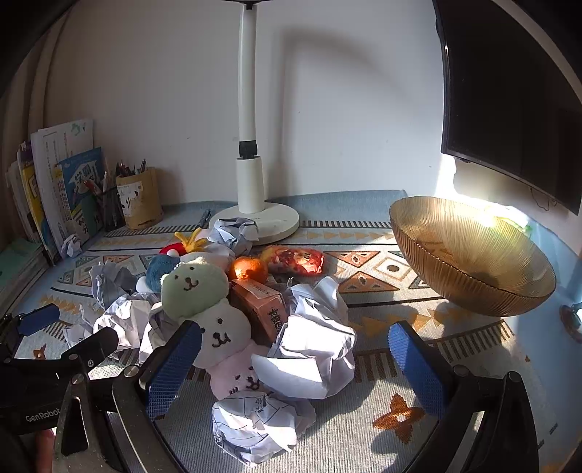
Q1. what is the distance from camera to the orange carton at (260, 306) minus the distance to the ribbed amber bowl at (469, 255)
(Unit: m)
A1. -0.138 metres

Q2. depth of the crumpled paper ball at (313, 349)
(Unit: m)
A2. 0.111 metres

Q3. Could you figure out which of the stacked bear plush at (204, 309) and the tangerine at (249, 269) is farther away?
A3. the tangerine

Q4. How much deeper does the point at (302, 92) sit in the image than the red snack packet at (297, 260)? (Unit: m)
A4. 0.084 metres

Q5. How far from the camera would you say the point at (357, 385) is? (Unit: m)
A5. 0.150 metres

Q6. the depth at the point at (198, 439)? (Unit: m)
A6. 0.108 metres

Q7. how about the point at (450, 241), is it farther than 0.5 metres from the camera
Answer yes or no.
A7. no

